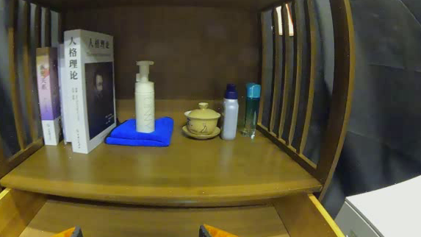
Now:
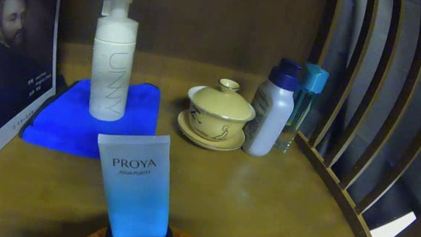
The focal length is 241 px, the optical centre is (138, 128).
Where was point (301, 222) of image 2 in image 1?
[256, 159]
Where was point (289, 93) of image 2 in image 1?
[235, 100]
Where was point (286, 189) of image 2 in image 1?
[247, 149]
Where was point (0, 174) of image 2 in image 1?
[97, 157]
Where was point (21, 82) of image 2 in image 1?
[102, 116]
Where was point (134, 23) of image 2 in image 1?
[151, 83]
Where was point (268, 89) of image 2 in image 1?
[223, 101]
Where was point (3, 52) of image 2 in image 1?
[97, 100]
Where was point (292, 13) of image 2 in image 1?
[237, 58]
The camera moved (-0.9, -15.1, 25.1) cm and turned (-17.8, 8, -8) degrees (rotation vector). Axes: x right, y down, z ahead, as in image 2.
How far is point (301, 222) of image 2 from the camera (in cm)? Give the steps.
Same point in image 1: (256, 159)
Lens distortion: too large to triangulate
Estimated depth: about 18.6 cm
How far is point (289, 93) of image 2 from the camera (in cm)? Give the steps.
Same point in image 1: (235, 100)
Lens distortion: too large to triangulate
Estimated depth: about 22.2 cm
